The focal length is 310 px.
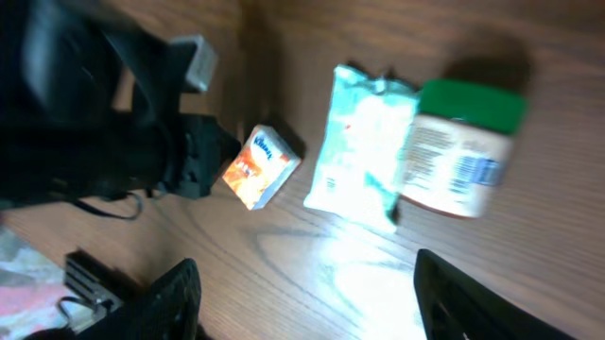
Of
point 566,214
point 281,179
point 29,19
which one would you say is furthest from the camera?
point 281,179

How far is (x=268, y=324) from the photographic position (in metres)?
0.351

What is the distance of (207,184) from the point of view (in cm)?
24.3

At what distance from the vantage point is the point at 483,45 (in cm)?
23.3

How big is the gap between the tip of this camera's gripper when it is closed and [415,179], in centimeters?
13.6

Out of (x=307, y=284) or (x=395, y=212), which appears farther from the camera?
(x=307, y=284)

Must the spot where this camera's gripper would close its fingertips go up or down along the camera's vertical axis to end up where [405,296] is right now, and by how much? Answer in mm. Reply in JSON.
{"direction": "down", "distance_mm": 80}

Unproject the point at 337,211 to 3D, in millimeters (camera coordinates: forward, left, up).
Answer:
(278, -34, -38)

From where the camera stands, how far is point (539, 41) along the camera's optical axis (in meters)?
0.217

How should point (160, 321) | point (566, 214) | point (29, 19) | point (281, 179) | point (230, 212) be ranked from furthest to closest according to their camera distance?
point (230, 212) > point (281, 179) > point (566, 214) > point (29, 19) > point (160, 321)

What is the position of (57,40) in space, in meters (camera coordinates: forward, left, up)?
(0.143, 0.114, 0.060)

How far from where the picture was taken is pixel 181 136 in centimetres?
24.0

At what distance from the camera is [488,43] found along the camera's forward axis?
23.1 centimetres

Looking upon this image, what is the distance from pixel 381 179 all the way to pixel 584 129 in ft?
0.463

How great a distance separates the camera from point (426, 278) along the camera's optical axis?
7.9cm

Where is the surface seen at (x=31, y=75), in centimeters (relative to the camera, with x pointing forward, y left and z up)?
(14.5, 12.7, 4.5)

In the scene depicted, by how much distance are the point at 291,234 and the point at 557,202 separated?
0.744ft

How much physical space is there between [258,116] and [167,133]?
118 mm

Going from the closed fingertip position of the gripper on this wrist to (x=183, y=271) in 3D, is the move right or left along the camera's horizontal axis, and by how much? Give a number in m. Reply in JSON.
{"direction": "left", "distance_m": 0.031}

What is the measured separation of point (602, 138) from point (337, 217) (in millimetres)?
205

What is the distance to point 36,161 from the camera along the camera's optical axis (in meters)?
0.162

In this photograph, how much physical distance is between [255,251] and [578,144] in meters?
0.303

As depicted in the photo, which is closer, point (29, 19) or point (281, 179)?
point (29, 19)

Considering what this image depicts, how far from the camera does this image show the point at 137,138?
21.3 cm

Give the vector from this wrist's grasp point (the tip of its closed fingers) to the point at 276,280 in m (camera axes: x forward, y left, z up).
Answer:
(0.246, 0.026, -0.090)

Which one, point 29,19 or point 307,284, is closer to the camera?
point 29,19

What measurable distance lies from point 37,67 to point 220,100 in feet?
0.701
